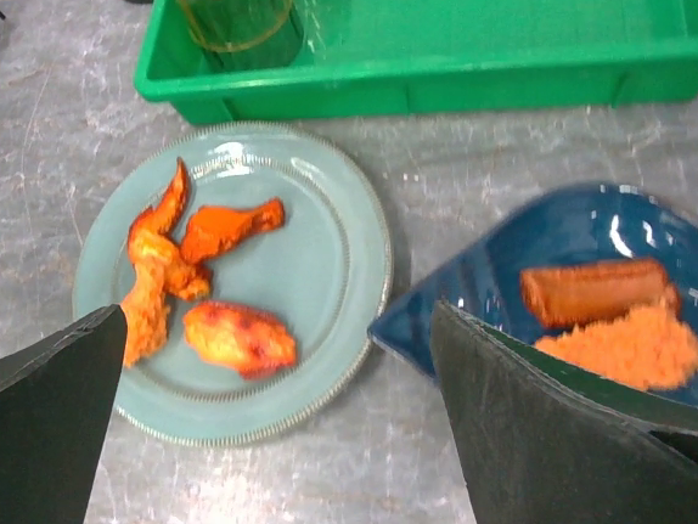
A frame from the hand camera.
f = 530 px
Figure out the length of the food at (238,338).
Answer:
Estimated 7.5cm.
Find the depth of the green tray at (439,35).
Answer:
The depth is 38.5cm.
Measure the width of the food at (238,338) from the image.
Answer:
Something like 3.8cm.
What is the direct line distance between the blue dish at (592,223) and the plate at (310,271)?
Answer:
16.1cm
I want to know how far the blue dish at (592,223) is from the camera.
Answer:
About 28.3cm from the camera.
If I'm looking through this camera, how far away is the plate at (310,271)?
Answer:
About 33.5cm from the camera.
